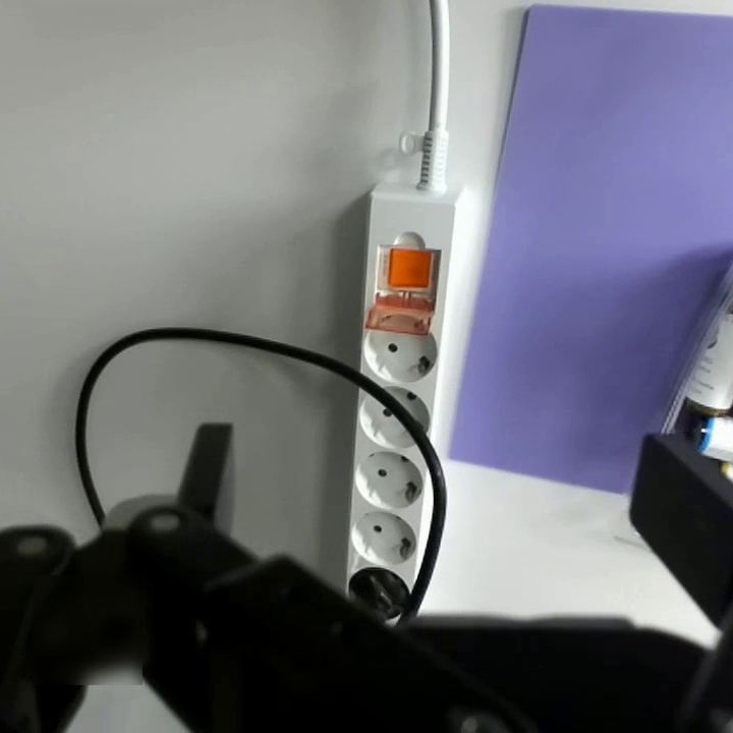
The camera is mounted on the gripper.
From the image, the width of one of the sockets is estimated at 0.042 m.
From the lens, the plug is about 0.495 m away.
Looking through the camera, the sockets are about 0.461 m away.
